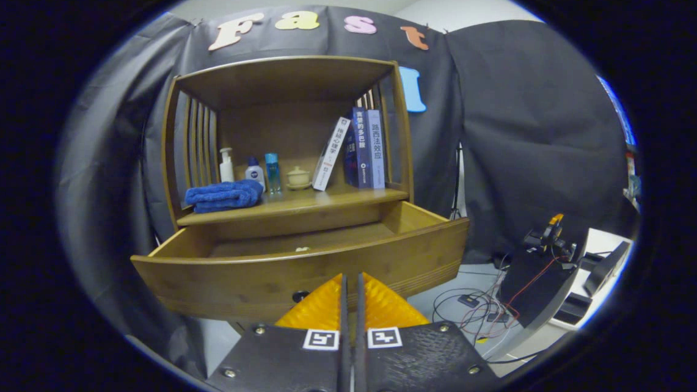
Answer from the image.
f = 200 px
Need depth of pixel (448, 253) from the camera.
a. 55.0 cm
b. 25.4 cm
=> b.
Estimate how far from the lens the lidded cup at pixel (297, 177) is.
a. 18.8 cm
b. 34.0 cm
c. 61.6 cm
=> c.
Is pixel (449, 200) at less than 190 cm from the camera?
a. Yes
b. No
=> a.
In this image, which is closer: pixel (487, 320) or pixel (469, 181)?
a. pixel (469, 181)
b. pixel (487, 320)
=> b.
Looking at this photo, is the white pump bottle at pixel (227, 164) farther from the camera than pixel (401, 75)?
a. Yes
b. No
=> b.
